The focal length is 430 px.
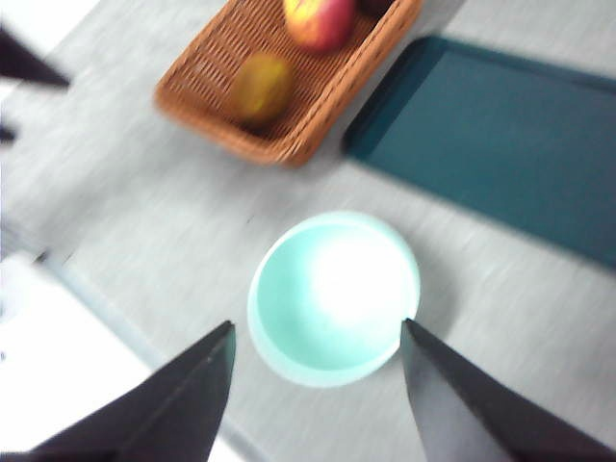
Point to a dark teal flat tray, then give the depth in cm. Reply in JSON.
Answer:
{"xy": [501, 136], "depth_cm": 36.9}

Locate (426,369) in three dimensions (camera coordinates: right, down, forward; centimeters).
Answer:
(2.5, 3.1, 9.7)

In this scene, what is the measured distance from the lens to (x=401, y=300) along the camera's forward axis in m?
0.336

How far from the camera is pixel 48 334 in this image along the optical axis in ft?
1.407

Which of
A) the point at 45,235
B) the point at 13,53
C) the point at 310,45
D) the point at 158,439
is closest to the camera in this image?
the point at 158,439

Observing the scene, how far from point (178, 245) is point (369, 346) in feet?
0.706

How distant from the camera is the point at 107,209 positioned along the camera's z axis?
1.580ft

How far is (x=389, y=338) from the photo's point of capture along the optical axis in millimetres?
325

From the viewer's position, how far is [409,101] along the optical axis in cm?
41.5

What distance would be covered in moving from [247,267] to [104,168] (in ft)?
0.796

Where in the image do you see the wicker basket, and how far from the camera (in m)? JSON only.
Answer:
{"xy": [290, 81], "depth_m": 0.433}

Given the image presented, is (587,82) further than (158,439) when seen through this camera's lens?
Yes

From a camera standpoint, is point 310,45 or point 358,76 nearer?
point 358,76

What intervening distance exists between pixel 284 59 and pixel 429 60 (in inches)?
6.33

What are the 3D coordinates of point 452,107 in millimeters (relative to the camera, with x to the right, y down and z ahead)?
(125, -112, 397)

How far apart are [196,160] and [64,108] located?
0.831 feet

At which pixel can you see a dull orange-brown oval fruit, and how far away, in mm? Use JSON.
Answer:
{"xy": [261, 88], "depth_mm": 416}

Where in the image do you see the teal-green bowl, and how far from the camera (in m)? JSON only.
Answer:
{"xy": [334, 297], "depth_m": 0.359}

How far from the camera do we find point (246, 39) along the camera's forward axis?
49.1 centimetres

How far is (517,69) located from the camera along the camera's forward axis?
1.286ft

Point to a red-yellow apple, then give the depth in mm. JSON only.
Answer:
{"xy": [320, 18], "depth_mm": 412}

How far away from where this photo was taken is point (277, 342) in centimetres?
31.6
